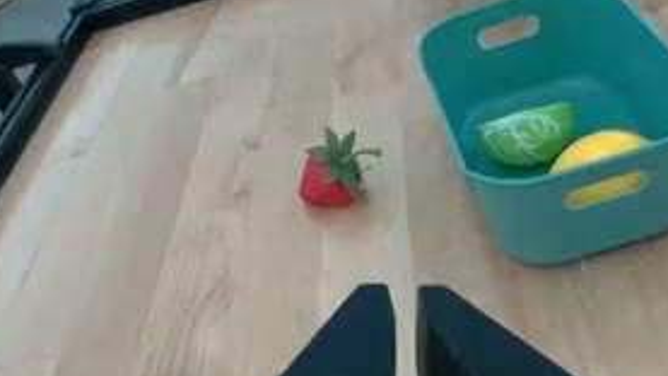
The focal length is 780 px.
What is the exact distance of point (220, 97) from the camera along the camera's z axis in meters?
0.566

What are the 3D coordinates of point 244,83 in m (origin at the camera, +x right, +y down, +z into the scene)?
(-0.065, -0.076, 0.570)

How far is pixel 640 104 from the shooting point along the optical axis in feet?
1.266

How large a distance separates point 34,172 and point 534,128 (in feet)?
1.208

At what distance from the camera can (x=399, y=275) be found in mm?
368

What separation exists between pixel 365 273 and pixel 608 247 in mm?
113

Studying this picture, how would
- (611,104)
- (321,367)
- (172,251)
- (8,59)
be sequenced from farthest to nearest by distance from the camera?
1. (8,59)
2. (172,251)
3. (611,104)
4. (321,367)

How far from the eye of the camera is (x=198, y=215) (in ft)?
1.508

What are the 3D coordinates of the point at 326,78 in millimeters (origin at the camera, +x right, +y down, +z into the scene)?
(-5, -75, 539)

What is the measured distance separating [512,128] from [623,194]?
0.079 m

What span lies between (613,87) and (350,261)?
16.5 cm

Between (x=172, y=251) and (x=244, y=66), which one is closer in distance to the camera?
(x=172, y=251)

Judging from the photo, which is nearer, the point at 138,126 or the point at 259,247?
the point at 259,247

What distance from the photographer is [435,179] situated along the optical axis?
16.38 inches

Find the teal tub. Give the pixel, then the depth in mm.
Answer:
(526,220), 319 mm

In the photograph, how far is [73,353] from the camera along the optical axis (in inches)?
15.77

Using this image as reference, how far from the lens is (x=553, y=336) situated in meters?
0.314

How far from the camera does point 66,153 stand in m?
0.574
